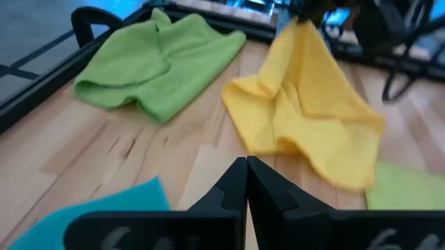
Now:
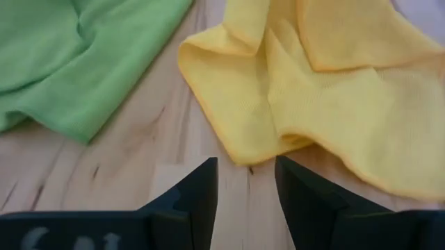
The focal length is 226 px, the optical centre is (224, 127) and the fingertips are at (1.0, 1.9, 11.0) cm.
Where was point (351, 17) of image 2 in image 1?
[330, 88]
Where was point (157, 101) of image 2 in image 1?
[205, 111]
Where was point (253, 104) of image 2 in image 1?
[263, 124]
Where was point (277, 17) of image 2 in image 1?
[286, 80]
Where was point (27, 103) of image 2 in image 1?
[140, 93]
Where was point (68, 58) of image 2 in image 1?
[155, 75]
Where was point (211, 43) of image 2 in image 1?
[246, 86]
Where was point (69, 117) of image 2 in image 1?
[158, 107]
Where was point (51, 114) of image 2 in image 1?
[150, 103]
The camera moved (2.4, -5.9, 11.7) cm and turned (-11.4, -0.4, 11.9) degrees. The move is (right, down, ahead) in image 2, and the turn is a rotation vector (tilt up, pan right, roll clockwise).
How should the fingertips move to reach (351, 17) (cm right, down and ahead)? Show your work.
Match in image 1: (330, 88)
Lens distortion: small
Corrected for the turn = (330, 88) rotated by (11.4, 0.4, -11.9) degrees = (323, 16)
Shift in x = 323 − 351 = -28 px
Pixels from centre = 323 − 224 = 99 px
Depth = (focal length × move right − pixels from centre × move ahead) / shift = (226 × 2.4 − 99 × 11.7) / (-28) = (542.4 − 1158.3) / (-28) = -615.9 / (-28) = 22.0 cm
Right of the camera ≈ 12.5 cm
Down from the camera ≈ -11.0 cm
From the fingertips = (right, down, depth) − fingertips = (12.5, -11.0, 22.0) − (1.0, 1.9, 11.0) = (11.5, -12.9, 11.0) cm
Between the fingers? no
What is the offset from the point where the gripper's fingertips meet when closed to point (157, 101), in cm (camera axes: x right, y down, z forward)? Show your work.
Match in image 1: (205, 111)
Lens distortion: small
Corrected for the turn = (205, 111) rotated by (11.4, 0.4, -11.9) degrees = (198, 69)
Shift in x = 198 − 157 = 41 px
Pixels from centre = 198 − 224 = -26 px
Depth = (focal length × move right − pixels from centre × move ahead) / shift = (226 × 2.4 − (-26) × 11.7) / 41 = (542.4 − (-304.2)) / 41 = 846.6 / 41 = 20.6 cm
Right of the camera = (x − centre x) × depth / focal length = (157 − 224) × 20.6 / 226 = -6.1 cm
Down from the camera = (y − centre y) × depth / focal length = (101 − 127) × 20.6 / 226 = -2.4 cm
From the fingertips = (right, down, depth) − fingertips = (-6.1, -2.4, 20.6) − (1.0, 1.9, 11.0) = (-7.1, -4.3, 9.6) cm
Between the fingers? no
